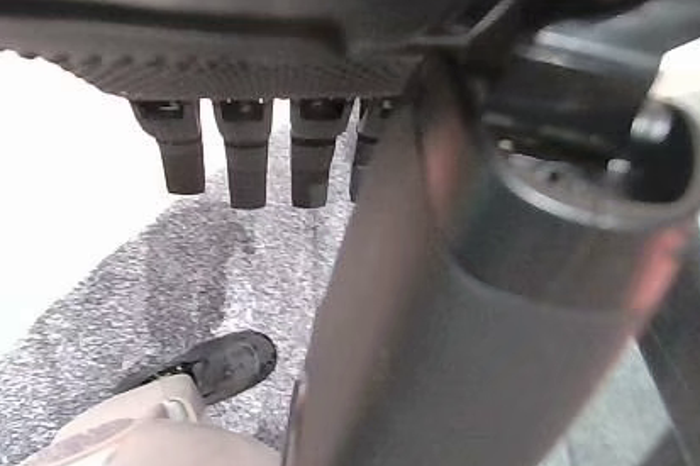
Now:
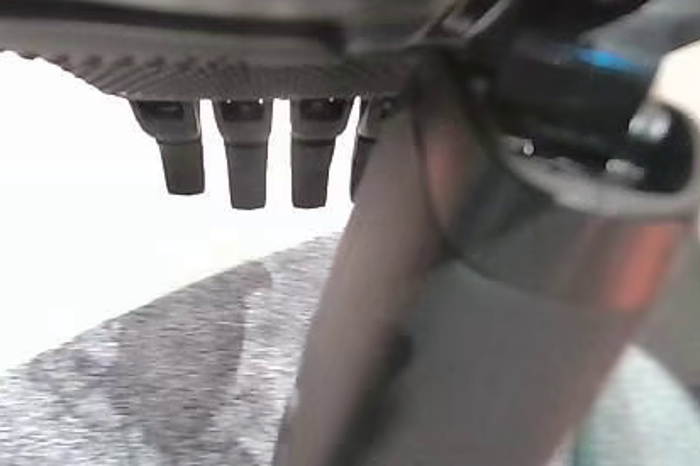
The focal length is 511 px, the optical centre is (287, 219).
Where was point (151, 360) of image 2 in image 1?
[164, 265]
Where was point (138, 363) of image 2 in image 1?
[154, 270]
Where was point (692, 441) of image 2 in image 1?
hidden
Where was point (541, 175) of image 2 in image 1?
on the gripper
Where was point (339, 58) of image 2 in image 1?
on the gripper
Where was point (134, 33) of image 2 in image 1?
on the gripper
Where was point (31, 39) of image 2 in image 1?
on the gripper
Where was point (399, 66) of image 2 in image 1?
on the gripper
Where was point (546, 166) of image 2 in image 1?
on the gripper
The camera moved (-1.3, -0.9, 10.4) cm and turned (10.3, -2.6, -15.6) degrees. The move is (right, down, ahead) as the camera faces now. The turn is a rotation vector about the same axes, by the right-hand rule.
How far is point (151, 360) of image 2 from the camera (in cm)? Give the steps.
Match in image 1: (164, 265)
Lens distortion: small
With the camera's turn undone = (164, 265) rotated by (-10.3, 2.6, 15.6) degrees = (165, 325)
Shift in y = 325 - 360 = -35 px
Pixels from centre = 325 - 219 = 106 px
Depth = (focal length × move down - pixels from centre × move ahead) / shift = (511 × (-0.9) - 106 × 10.4) / (-35) = (-459.9 - 1102.4) / (-35) = -1562.3 / (-35) = 44.6 cm
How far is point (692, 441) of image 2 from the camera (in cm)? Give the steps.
Match in image 1: hidden, so can't triangulate
Estimated depth ≈ 54.0 cm
